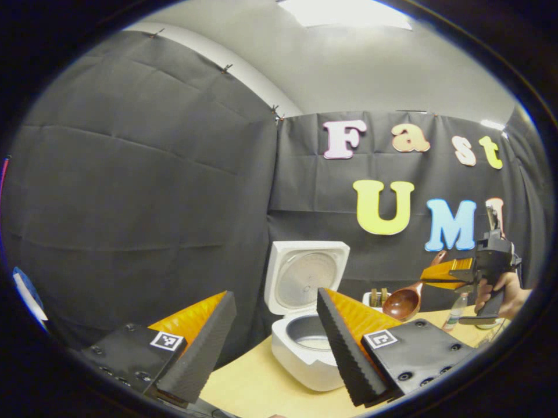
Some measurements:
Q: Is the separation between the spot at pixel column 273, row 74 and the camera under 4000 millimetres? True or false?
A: True.
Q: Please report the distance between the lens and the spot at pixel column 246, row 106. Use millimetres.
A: That's 1078 millimetres.
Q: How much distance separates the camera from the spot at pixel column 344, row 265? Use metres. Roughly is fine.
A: Roughly 0.56 metres from the viewpoint.
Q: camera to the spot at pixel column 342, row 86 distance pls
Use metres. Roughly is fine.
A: Roughly 2.17 metres from the viewpoint.
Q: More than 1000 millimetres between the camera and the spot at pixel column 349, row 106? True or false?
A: True.
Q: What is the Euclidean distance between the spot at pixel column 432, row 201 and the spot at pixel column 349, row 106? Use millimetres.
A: About 2722 millimetres.
